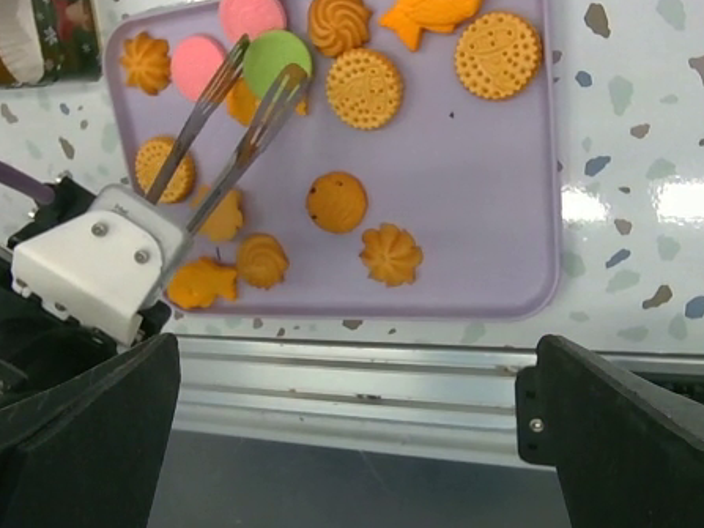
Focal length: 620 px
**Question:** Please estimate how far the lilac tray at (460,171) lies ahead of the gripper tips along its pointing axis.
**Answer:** 8.4 in ahead.

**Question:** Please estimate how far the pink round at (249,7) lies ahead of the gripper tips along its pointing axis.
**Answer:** 11.4 in ahead.

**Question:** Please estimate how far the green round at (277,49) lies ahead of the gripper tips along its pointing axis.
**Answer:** 10.5 in ahead.

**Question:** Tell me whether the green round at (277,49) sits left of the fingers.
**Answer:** Yep.

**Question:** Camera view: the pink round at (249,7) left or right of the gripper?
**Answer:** Left, I think.

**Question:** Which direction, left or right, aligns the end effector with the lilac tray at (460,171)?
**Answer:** right

